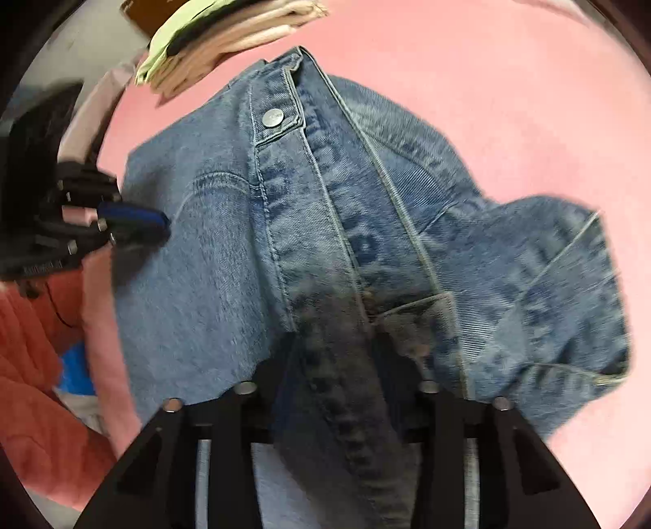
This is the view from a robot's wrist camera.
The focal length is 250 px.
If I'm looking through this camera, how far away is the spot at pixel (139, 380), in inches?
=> It's roughly 5.0 inches from the lens.
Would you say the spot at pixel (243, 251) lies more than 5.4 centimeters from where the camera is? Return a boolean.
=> True
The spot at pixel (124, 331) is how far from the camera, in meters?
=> 0.134 meters or so.
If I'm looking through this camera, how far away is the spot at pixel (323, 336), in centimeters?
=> 11.4 centimeters or so.
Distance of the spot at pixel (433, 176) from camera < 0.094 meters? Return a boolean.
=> False
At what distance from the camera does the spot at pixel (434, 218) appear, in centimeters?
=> The depth is 12.2 centimeters.
